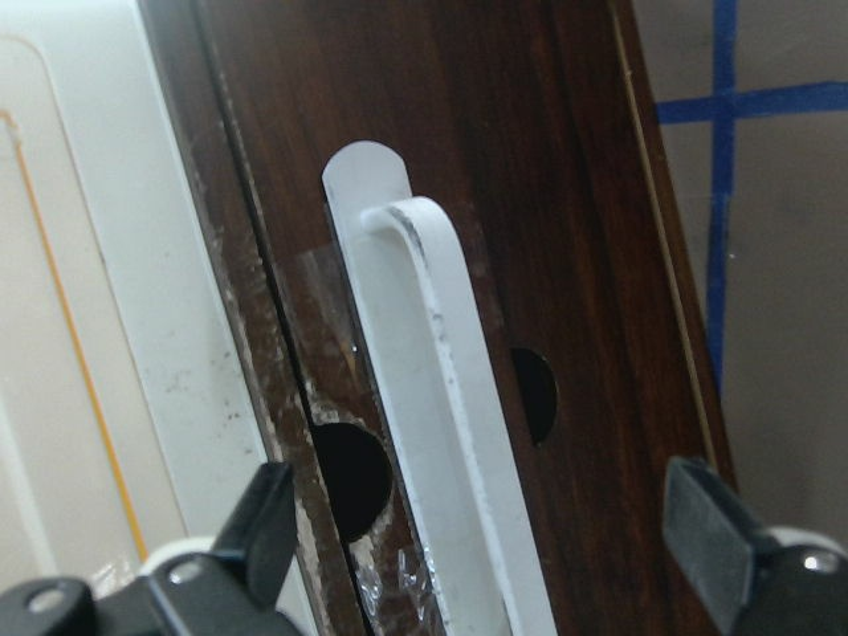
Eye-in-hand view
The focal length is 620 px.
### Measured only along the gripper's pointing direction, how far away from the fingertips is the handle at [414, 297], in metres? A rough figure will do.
0.04

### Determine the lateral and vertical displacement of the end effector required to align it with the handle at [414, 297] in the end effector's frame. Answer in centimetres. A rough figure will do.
left: 2, up: 4

